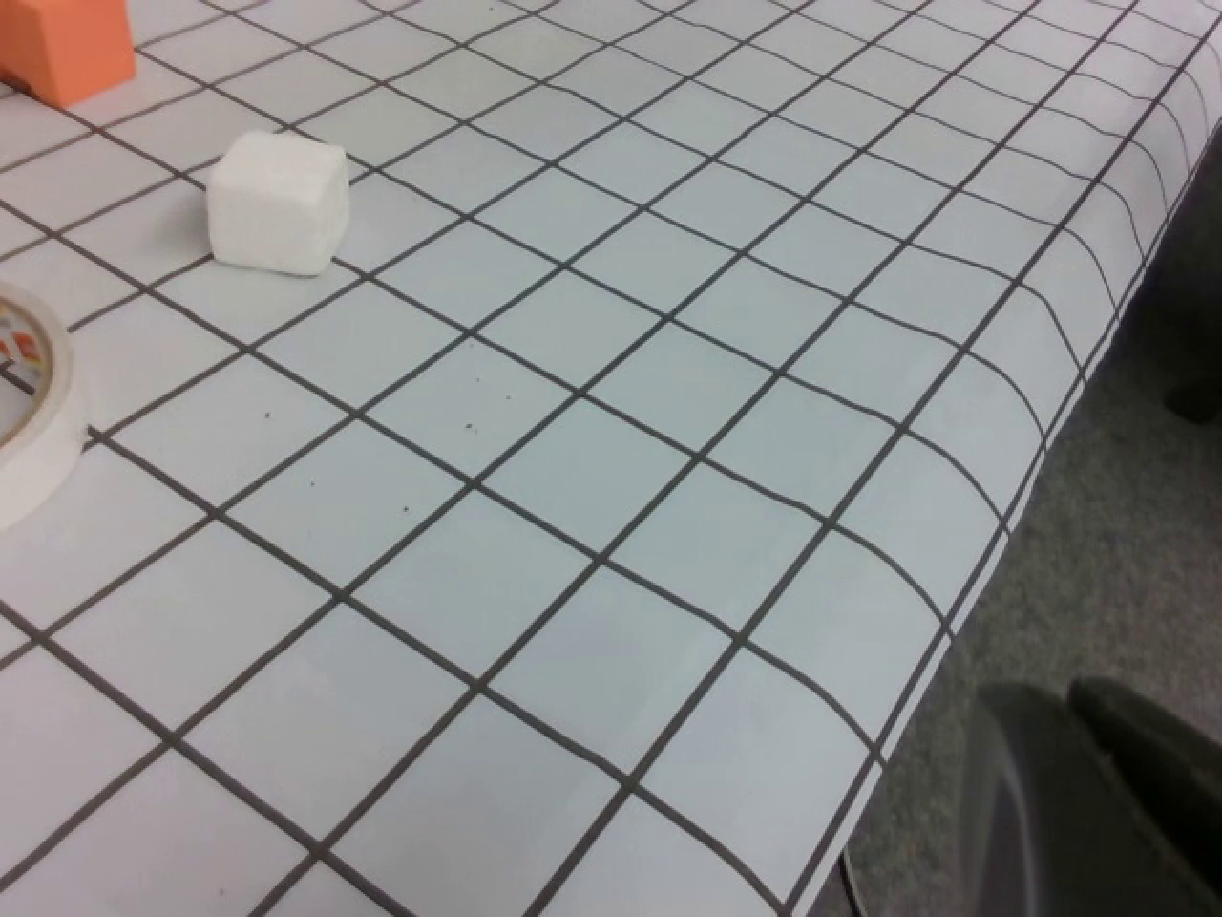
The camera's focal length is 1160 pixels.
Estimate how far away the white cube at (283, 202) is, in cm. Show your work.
Physical size: about 4.5 cm
Endpoints: (207, 190), (348, 213)
Apparent size = sqrt((348 - 207)^2 + (213 - 190)^2) = 143 px
Depth = focal length * physical size / apparent size = 1160 * 4.5 / 143 = 36.5 cm
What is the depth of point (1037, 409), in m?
0.373
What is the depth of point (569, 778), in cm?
24.5
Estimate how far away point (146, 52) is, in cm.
46.1
